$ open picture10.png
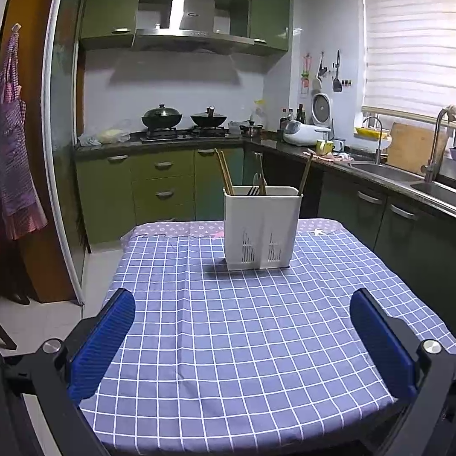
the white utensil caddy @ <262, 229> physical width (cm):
14
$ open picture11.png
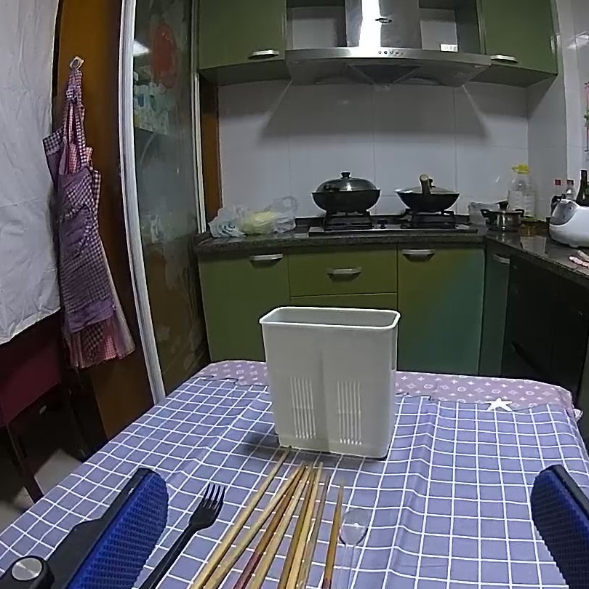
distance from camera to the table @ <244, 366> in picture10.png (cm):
31
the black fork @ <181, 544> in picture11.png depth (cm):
37
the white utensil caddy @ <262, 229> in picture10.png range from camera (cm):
49
